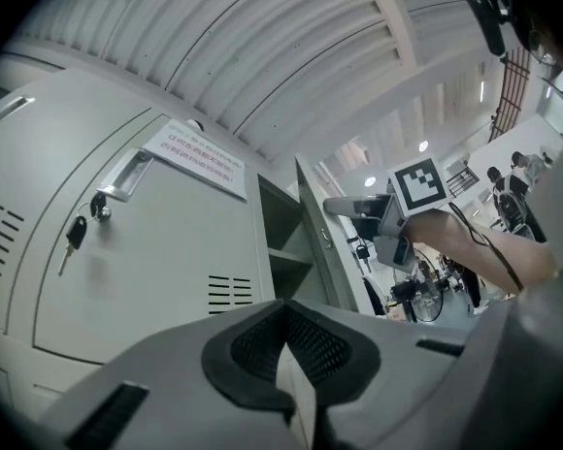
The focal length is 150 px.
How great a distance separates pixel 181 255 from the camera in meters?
0.161

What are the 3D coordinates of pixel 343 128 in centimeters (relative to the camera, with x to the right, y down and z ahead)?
(55.4, -88.2, 113.7)

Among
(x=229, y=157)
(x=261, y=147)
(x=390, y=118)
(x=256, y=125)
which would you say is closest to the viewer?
(x=229, y=157)

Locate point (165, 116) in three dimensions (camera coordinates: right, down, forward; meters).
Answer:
(-0.264, -0.248, 0.238)

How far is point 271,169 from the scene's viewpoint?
5.125ft

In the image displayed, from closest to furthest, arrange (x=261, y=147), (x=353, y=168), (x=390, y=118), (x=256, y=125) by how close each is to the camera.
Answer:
(x=256, y=125), (x=261, y=147), (x=390, y=118), (x=353, y=168)

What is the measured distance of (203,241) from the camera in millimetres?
196

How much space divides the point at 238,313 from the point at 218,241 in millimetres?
156

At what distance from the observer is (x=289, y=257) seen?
435 millimetres

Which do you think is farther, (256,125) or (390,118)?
(390,118)

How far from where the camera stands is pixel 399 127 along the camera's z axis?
309.6 cm

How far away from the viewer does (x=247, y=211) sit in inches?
12.02

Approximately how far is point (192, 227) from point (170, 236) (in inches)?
1.42

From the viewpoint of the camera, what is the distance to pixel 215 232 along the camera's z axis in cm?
22.1

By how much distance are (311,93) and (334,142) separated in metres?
0.501

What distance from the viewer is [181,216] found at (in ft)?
0.609

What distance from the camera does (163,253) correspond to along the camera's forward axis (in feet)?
0.476

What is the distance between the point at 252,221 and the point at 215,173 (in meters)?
0.129

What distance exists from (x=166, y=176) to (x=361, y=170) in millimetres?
5527

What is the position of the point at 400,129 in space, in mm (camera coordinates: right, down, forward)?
(3467, -2846, 3146)

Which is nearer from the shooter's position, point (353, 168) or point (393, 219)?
point (393, 219)

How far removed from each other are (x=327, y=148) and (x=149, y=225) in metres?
1.503

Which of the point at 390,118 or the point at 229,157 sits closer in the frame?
the point at 229,157
